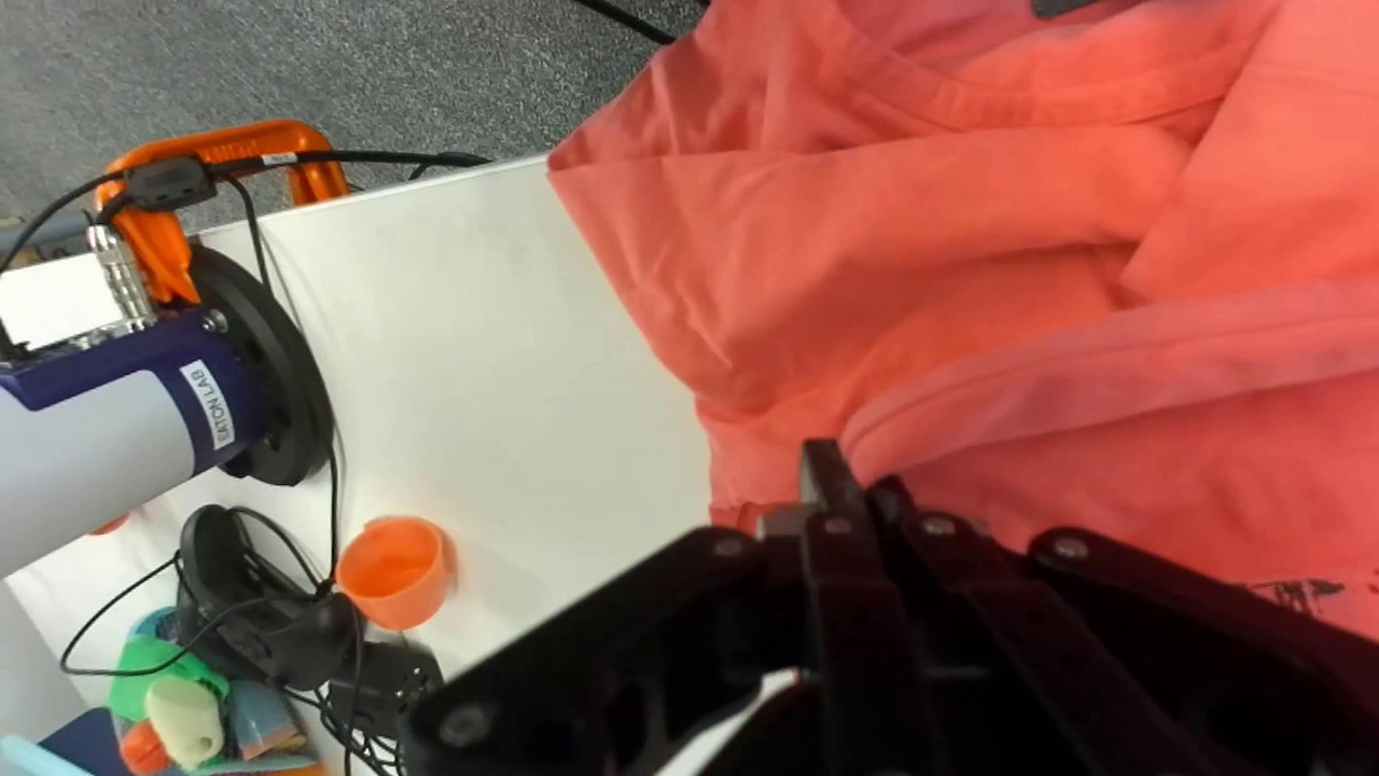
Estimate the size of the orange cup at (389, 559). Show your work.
Real size ≈ 6.6 cm
Edges: (362, 532), (439, 609)
Size in the image = √((439 - 362)² + (609 - 532)²) = 109 px
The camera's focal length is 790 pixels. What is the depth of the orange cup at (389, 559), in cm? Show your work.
Distance from the camera = focal length · real size / size in the image = 790 · 6.6 / 109 = 47.8 cm
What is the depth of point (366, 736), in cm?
56.7
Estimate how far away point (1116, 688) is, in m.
0.08
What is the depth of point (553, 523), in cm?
42.5
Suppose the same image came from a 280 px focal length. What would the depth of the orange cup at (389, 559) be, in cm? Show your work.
Distance from the camera = focal length · real size / size in the image = 280 · 6.6 / 109 = 17.0 cm
